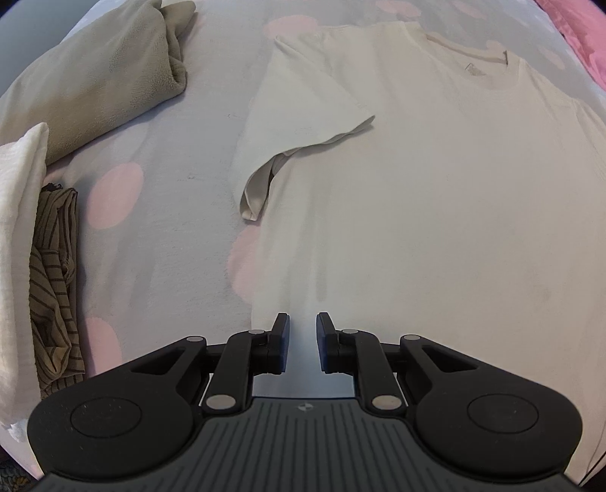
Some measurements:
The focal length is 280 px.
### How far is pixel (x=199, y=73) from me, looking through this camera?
Roughly 25.2 cm.

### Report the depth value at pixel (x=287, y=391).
Pixel (x=287, y=391) sits about 17.1 cm away.

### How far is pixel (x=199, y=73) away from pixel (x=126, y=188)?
Close to 15.3 cm.

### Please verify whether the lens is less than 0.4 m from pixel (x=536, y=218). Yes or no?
yes

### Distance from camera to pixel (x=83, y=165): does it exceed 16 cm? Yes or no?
yes

